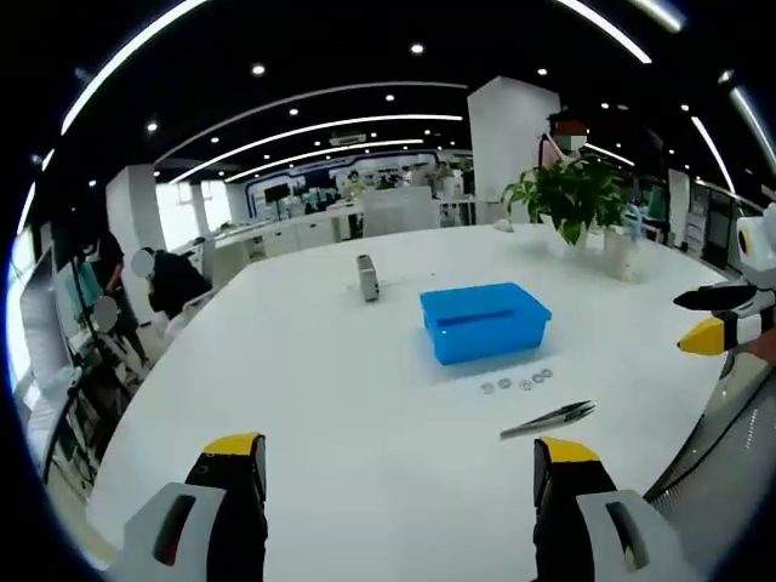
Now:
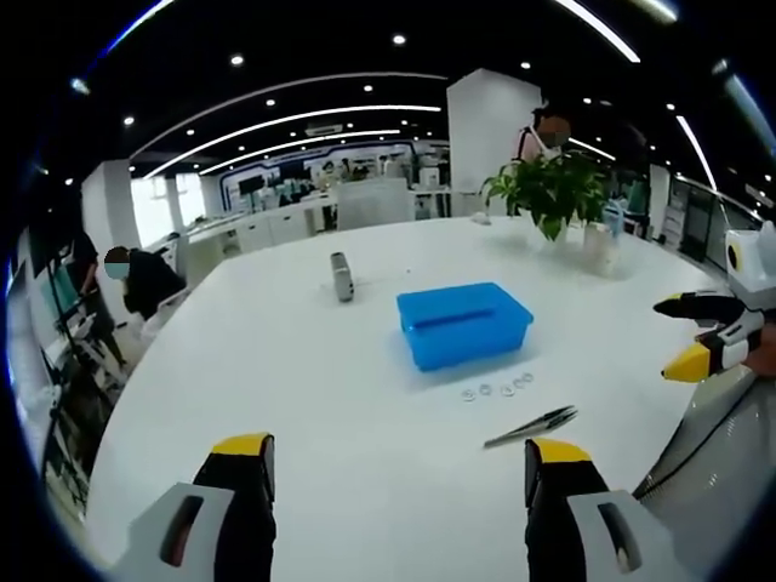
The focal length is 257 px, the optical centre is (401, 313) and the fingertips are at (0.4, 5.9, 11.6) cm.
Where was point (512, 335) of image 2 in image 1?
[531, 332]
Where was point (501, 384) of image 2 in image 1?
[520, 379]
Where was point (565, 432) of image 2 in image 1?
[581, 427]
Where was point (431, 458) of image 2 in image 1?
[446, 448]
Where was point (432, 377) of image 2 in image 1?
[452, 371]
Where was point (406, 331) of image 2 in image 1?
[429, 328]
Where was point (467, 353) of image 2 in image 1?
[487, 348]
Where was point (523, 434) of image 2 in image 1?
[539, 426]
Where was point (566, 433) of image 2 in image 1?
[581, 428]
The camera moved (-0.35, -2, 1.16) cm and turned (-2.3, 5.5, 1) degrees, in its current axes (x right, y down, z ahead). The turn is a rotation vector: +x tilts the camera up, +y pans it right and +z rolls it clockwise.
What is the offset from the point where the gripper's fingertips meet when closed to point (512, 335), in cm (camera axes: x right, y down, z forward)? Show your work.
In image 1: (531, 332)
Lens distortion: small
Corrected for the turn = (531, 332) rotated by (2.3, -5.5, -1) degrees = (501, 319)
Disparity in y = 319 - 335 = -16 px
Pixels from centre = 319 - 313 = 6 px
Depth = (focal length × move down - pixels from centre × move ahead) / disparity = (257 × (-2) - 6 × 1.16) / (-16) = (-514 - 6.96) / (-16) = -520.96 / (-16) = 32.6 cm
Right of the camera ≈ 15.1 cm
Down from the camera ≈ 3.0 cm
From the fingertips = (right, down, depth) - fingertips = (15.1, 3.0, 32.6) - (0.4, 5.9, 11.6) = (14.7, -2.9, 21.0) cm
Between the fingers? no
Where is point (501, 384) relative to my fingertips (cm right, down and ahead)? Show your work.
In image 1: (520, 379)
Lens distortion: small
Corrected for the turn = (520, 379) rotated by (2.3, -5.5, -1) degrees = (491, 364)
Disparity in y = 364 - 384 = -20 px
Pixels from centre = 364 - 313 = 51 px
Depth = (focal length × move down - pixels from centre × move ahead) / disparity = (257 × (-2) - 51 × 1.16) / (-20) = (-514 - 59.16) / (-20) = -573.16 / (-20) = 28.7 cm
Right of the camera ≈ 12.1 cm
Down from the camera ≈ 8.7 cm
From the fingertips = (right, down, depth) - fingertips = (12.1, 8.7, 28.7) - (0.4, 5.9, 11.6) = (11.7, 2.8, 17.1) cm
Between the fingers? no
